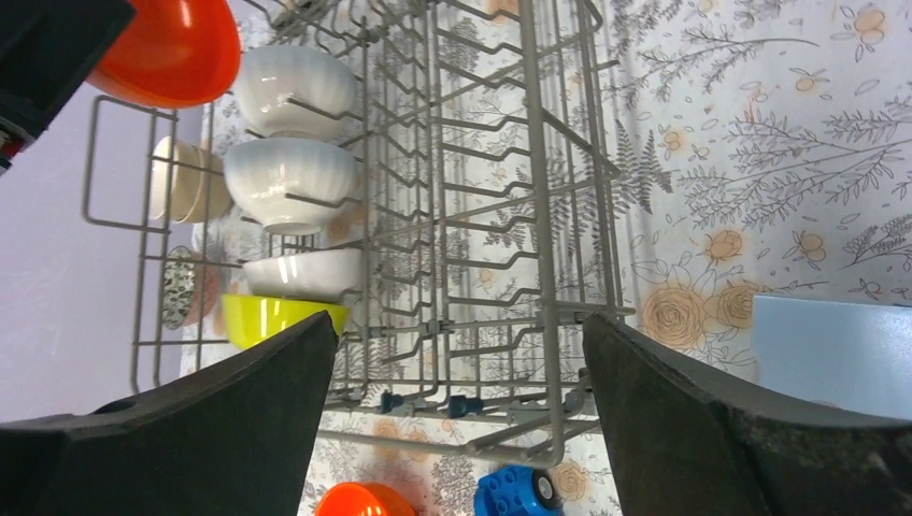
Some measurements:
Seen through the back of a slide of this image, which side holds the orange bowl @ [169, 65], left or right? Answer: right
Would tapping the orange bowl @ [169, 65] from the right move it closer to the middle of the image? Answer: no
